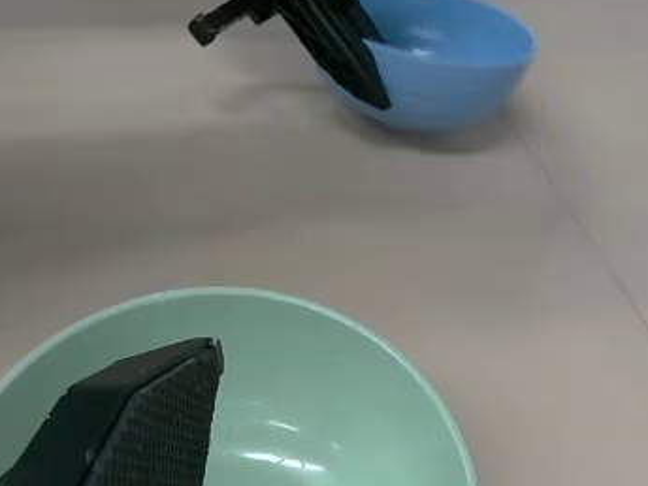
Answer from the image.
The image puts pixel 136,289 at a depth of 0.321 m.
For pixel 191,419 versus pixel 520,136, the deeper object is pixel 520,136.
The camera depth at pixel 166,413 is 0.084 m.
